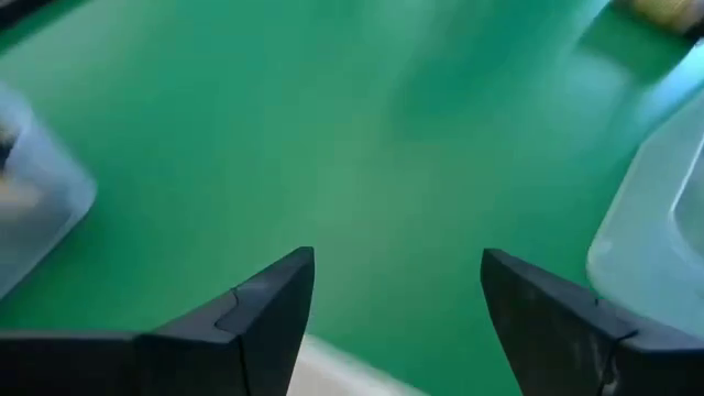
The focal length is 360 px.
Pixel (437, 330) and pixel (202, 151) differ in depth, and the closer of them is pixel (437, 330).
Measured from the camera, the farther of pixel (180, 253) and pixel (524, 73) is pixel (524, 73).
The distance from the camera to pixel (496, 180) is 29 centimeters.
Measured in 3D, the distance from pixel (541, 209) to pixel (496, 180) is 4 centimeters.
